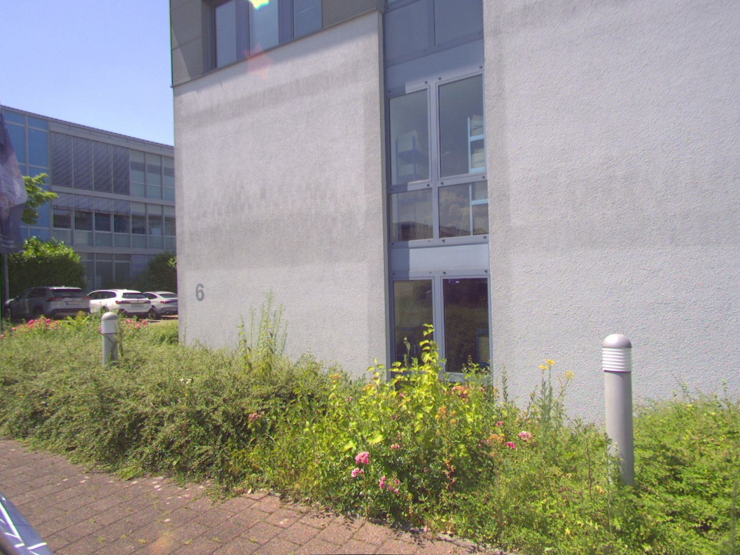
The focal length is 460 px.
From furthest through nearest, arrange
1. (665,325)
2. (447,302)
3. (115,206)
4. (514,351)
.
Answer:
(115,206)
(447,302)
(514,351)
(665,325)

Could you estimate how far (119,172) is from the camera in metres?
31.5

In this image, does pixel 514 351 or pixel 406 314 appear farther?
pixel 406 314

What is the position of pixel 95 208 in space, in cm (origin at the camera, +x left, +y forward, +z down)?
(1801, 3017, -441)

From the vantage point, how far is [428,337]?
10226 mm

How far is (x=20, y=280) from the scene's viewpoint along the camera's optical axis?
2327 cm

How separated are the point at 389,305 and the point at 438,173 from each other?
2.37 metres

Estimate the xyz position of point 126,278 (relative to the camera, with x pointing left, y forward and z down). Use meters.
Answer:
(16.80, 31.80, 0.05)

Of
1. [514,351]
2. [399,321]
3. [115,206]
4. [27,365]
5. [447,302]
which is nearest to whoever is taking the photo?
[27,365]

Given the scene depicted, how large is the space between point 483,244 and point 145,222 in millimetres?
36708

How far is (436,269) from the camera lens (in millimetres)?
7810

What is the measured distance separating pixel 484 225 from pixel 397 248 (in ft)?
5.11

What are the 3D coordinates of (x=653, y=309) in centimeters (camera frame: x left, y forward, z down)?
(-372, 608, 41)

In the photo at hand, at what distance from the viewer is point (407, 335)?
29.2ft

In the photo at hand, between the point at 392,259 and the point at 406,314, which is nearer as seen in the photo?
the point at 392,259

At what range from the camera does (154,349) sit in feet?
24.1

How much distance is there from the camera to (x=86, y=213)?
29.8m

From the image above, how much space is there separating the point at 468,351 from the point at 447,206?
335 centimetres

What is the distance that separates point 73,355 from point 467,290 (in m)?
7.85

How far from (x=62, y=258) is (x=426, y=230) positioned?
2385 centimetres

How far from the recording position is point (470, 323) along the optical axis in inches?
454

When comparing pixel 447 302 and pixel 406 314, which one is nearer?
pixel 447 302

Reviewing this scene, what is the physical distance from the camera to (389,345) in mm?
8172
